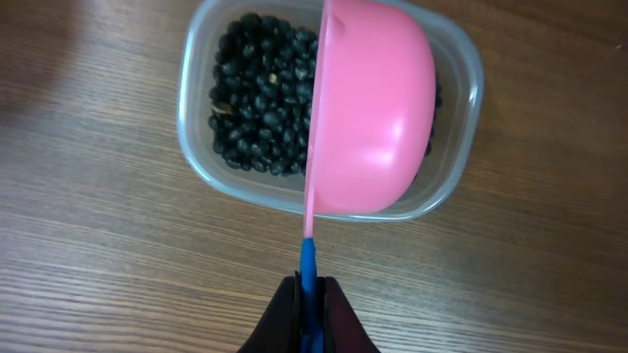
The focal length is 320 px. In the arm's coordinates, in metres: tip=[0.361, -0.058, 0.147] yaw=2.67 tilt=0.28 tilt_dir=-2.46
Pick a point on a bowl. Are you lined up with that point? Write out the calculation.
Bowl: at (273, 191)
Going straight down, the gripper lands at: (293, 212)
Error right in the image ≈ -0.011 m
Error up in the image ≈ 0.010 m
Image right, in the arm's axes = (cos(yaw), sin(yaw)) = (cos(2.67), sin(2.67)) = (-0.891, 0.454)
Image up, in the arm's axes = (-sin(yaw), cos(yaw)) = (-0.454, -0.891)
Move = error right × image right + error up × image up = -0.011 × (-0.891, 0.454) + 0.010 × (-0.454, -0.891) = (0.005, -0.014) m
Goal = tip + move = (0.361, -0.058) + (0.005, -0.014) = (0.366, -0.072) m
Distance to move = √(0.005² + (-0.014)²) = 0.015 m
Lined up (within 0.02 m)? 0.015 < 0.02, so yes
